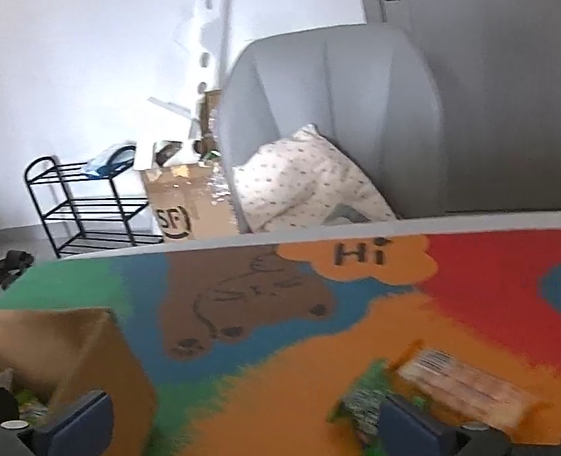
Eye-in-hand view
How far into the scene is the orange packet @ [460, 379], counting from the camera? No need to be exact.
0.3 m.
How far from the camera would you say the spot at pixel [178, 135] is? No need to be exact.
1.9 m.
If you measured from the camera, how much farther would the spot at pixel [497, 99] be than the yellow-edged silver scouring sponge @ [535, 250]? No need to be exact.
Not in frame.
